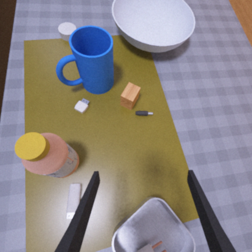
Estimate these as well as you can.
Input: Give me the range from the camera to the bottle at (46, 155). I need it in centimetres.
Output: around 19.7 centimeters
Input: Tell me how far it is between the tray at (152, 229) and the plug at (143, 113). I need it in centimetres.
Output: around 20.3 centimeters
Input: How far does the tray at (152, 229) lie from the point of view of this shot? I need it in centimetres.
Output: around 26.1 centimeters
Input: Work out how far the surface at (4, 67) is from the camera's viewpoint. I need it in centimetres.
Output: around 84.6 centimeters
